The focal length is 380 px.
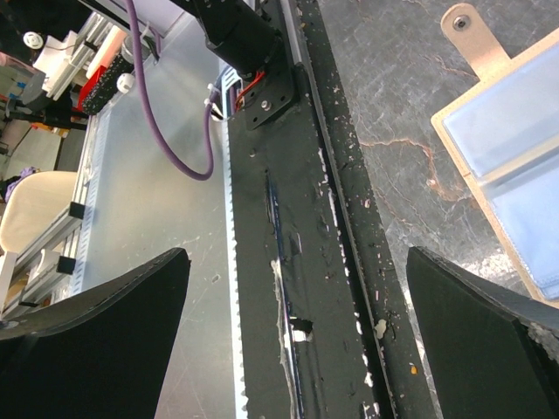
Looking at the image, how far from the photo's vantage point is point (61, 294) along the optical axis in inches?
25.25

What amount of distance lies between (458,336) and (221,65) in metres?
0.502

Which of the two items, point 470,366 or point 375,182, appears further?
point 375,182

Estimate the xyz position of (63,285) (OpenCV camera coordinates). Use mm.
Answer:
(-362, 127, 649)

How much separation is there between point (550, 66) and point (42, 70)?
4.608 ft

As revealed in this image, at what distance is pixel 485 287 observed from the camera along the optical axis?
9.5 cm

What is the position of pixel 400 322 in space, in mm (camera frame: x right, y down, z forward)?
(79, 74, 241)

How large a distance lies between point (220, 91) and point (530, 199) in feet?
1.319

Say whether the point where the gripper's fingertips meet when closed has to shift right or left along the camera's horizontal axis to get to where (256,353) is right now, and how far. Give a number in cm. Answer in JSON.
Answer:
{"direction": "left", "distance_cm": 2.6}

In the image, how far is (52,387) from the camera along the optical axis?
2.78 inches

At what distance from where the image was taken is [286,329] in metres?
0.293

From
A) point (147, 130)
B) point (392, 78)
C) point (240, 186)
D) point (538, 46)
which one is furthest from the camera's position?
point (147, 130)

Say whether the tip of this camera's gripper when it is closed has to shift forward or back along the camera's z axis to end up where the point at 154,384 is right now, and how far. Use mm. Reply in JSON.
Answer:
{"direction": "back", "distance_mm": 33}

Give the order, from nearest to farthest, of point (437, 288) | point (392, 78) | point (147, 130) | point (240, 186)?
1. point (437, 288)
2. point (392, 78)
3. point (240, 186)
4. point (147, 130)

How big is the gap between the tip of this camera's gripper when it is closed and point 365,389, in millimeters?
140

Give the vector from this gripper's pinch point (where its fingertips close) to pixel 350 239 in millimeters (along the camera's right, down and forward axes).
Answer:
(48, 6, 142)

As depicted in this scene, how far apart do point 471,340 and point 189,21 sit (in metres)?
0.711

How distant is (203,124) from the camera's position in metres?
0.481

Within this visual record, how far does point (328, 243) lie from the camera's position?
297mm

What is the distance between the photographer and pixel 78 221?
27.21 inches

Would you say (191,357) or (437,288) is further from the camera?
(191,357)

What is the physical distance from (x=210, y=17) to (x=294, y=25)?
115mm

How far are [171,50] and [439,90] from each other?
1.791ft

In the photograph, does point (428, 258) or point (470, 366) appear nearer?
point (470, 366)

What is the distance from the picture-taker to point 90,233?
2.123 ft

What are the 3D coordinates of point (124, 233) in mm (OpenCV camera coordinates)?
(-224, 35, 559)

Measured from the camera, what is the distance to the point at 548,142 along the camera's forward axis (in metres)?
0.202
